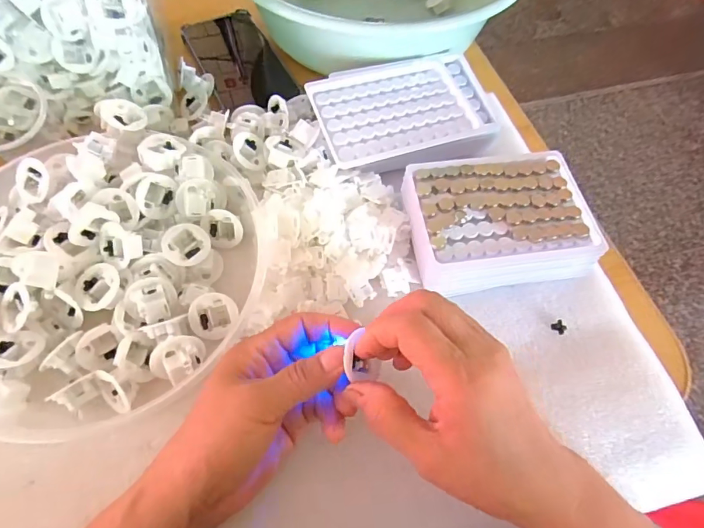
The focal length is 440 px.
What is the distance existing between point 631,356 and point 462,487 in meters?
0.185

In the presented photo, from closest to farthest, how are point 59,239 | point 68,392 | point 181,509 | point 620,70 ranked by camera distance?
point 181,509 → point 68,392 → point 59,239 → point 620,70

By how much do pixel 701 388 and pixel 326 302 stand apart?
3.739ft

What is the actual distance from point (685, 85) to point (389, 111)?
1.756m

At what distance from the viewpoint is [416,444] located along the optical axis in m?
0.218

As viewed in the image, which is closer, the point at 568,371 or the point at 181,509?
the point at 181,509

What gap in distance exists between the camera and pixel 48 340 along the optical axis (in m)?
0.295

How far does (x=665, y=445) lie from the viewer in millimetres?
293

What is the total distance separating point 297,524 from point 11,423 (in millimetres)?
187

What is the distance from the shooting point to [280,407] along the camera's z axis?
23.6cm

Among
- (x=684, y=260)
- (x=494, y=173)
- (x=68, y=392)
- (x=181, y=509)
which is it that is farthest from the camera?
(x=684, y=260)

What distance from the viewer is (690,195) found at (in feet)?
4.402

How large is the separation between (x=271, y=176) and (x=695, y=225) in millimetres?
1416

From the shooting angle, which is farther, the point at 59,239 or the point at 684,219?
the point at 684,219

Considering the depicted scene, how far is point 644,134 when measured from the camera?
1484mm

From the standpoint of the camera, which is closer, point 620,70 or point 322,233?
point 322,233

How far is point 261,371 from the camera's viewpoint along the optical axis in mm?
254

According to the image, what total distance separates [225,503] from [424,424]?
11.5 centimetres

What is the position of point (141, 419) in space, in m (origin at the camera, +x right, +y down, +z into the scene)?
(-0.135, 0.099, 0.285)

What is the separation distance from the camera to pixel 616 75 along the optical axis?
158.9 cm

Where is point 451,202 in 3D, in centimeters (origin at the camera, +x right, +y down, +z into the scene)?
(7.5, -4.6, 33.3)

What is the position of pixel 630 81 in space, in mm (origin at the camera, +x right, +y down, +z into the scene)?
(991, -650, 1581)

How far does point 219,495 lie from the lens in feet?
0.755
